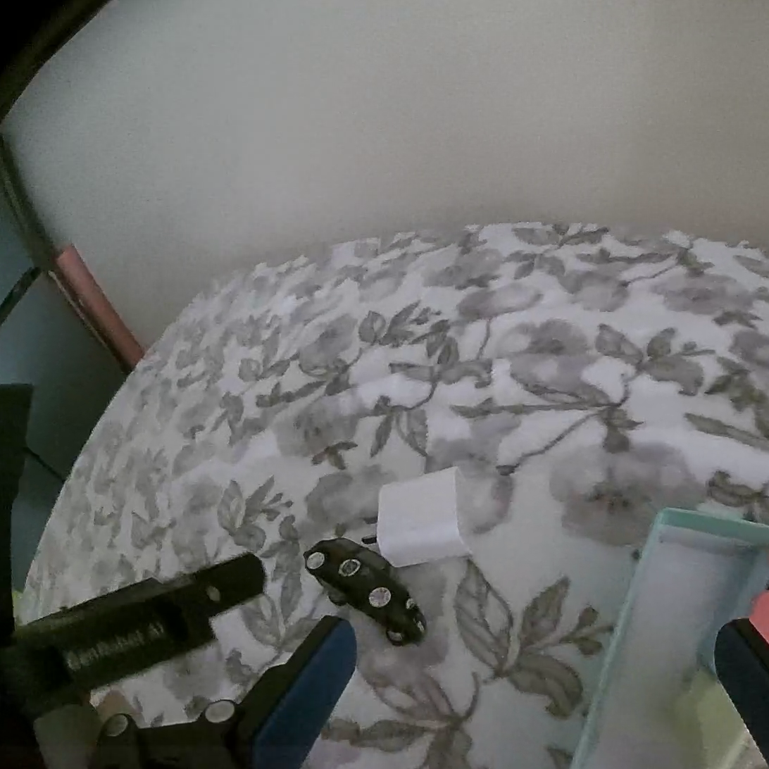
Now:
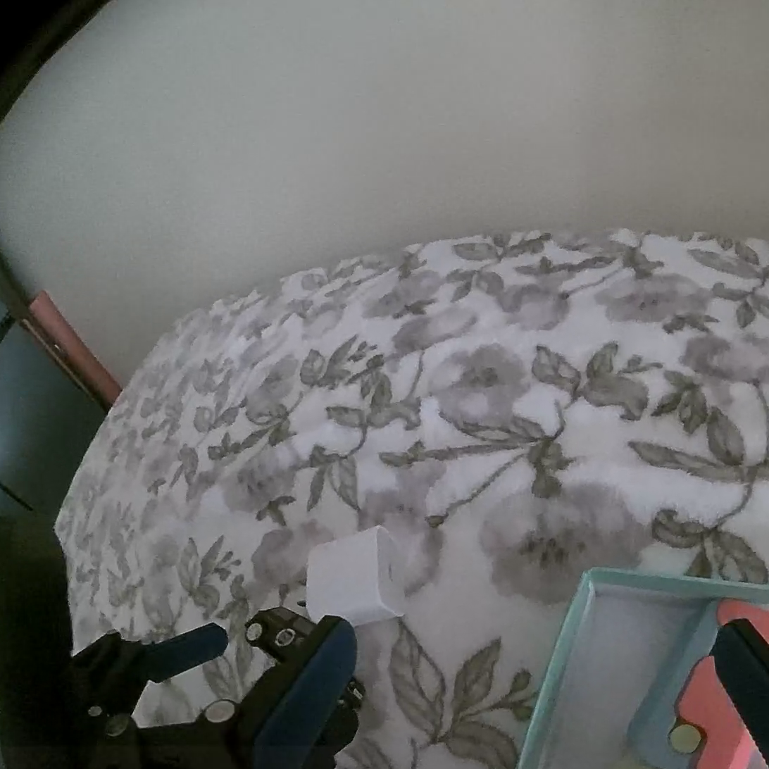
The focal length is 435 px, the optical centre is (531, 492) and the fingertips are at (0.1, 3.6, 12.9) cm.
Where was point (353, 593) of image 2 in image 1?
[426, 527]
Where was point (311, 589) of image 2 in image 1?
[381, 522]
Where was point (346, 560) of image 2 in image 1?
[420, 498]
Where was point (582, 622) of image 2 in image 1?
[652, 559]
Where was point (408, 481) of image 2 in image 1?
[481, 431]
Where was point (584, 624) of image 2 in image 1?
[652, 564]
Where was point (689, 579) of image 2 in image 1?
[751, 524]
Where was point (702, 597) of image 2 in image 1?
[757, 545]
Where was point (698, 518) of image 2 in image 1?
[747, 482]
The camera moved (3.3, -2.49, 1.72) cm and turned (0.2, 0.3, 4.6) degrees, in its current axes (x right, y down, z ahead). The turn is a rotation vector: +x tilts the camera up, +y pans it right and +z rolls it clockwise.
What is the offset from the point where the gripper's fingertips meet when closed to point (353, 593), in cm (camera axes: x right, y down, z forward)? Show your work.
In image 1: (426, 527)
Lens distortion: too large to triangulate
Depth ~ 17.5 cm
Right of the camera ~ -7.8 cm
Down from the camera ~ 4.4 cm
From the fingertips = (right, down, depth) - fingertips = (-7.8, 4.4, 17.5) - (0.1, 3.6, 12.9) = (-7.9, 0.8, 4.6) cm
Between the fingers? no
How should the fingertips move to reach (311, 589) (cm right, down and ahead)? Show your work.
In image 1: (381, 522)
Lens distortion: too large to triangulate
Depth ~ 18.3 cm
Right of the camera ~ -10.4 cm
Down from the camera ~ 4.6 cm
From the fingertips = (right, down, depth) - fingertips = (-10.4, 4.6, 18.3) - (0.1, 3.6, 12.9) = (-10.5, 1.0, 5.4) cm
Between the fingers? no
